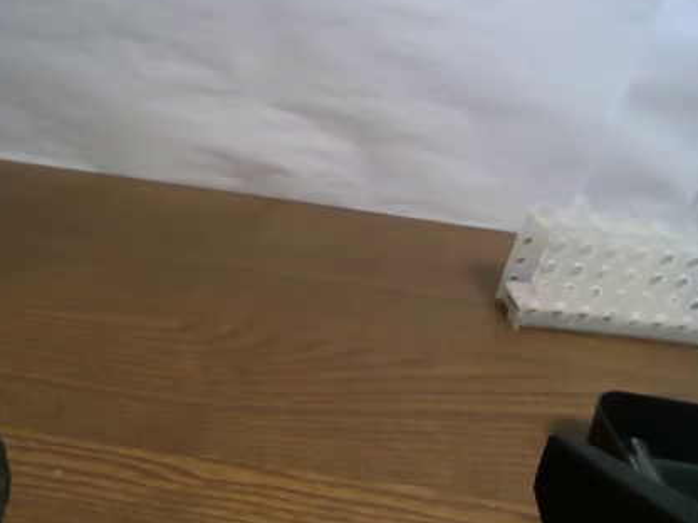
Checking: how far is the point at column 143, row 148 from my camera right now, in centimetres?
60.6 centimetres
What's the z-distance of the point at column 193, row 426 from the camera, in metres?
0.317 metres
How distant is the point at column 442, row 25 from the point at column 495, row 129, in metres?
0.124 metres
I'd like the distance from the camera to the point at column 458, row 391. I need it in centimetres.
39.7 centimetres
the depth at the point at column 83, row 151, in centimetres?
60.5 centimetres
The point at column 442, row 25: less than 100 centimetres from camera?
yes
